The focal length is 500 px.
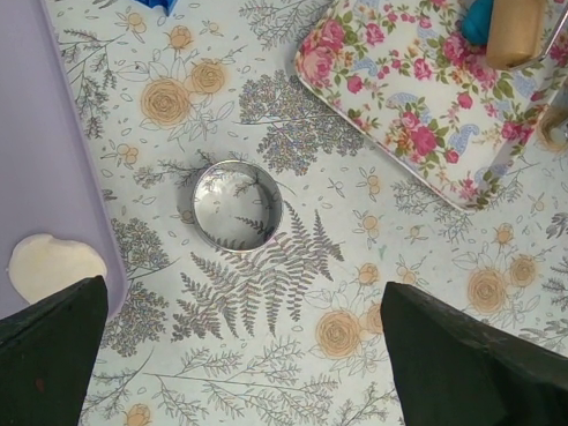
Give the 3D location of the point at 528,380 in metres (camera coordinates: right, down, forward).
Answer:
(0.037, 0.025, 0.076)

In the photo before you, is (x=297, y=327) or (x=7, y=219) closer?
(x=7, y=219)

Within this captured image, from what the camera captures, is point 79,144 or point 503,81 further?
point 503,81

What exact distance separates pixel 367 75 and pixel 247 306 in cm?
22.5

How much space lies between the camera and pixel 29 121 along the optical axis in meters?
0.367

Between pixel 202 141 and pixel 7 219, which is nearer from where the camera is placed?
pixel 7 219

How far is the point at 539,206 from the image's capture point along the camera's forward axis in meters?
0.482

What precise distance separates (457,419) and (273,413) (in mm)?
326

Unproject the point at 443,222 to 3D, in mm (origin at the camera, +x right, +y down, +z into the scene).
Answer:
(142, 9, 454)

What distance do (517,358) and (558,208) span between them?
0.457 m

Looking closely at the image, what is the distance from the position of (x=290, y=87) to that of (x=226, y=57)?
5.9cm

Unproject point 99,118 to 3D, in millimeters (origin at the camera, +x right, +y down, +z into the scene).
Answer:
(-146, -75, 384)

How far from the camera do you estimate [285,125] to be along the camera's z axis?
424 mm

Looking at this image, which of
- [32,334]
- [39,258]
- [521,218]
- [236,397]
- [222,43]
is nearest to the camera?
[32,334]

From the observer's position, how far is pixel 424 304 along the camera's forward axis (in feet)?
0.396

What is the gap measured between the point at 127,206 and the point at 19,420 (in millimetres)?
305

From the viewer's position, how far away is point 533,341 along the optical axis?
0.467 m

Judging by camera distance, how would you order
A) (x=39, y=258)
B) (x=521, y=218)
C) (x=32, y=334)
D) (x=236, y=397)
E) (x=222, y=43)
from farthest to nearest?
(x=521, y=218), (x=222, y=43), (x=236, y=397), (x=39, y=258), (x=32, y=334)

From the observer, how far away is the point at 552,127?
49.0 centimetres

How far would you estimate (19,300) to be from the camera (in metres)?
0.351

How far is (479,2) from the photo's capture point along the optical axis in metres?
0.461

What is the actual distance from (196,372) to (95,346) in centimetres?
26.4

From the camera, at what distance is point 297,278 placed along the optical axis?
41.3 cm
